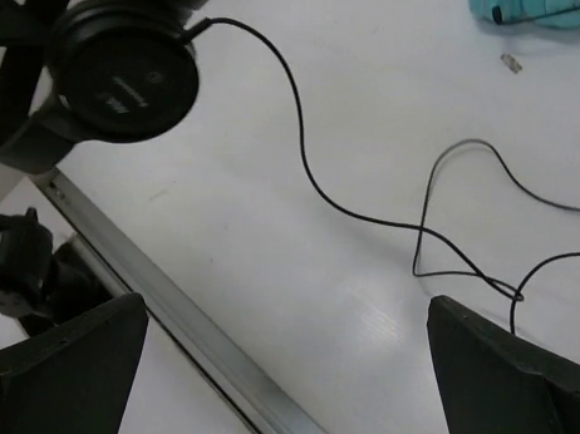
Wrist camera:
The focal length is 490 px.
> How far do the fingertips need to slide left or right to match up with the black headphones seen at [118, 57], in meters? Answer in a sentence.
The sideways correction needed to align the end effector with the black headphones seen at [118, 57] is 0.082 meters left.
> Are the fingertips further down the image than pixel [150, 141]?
Yes.
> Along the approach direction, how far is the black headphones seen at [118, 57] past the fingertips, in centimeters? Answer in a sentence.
In the pointing direction, the distance still to close between the jaws and the black headphones seen at [118, 57] is 13.4 centimeters.
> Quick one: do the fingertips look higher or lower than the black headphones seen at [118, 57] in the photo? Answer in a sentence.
The fingertips are lower in the photo.
